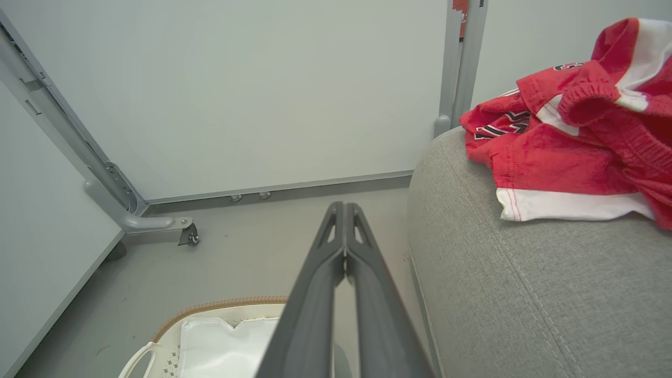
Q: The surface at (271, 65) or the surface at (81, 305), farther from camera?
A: The surface at (81, 305)
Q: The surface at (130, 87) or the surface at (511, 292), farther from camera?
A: The surface at (130, 87)
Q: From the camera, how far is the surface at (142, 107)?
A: 66.3cm
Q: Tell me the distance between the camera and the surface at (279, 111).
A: 66.4cm
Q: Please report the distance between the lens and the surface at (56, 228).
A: 58.5cm
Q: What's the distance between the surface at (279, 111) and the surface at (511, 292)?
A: 63.0cm
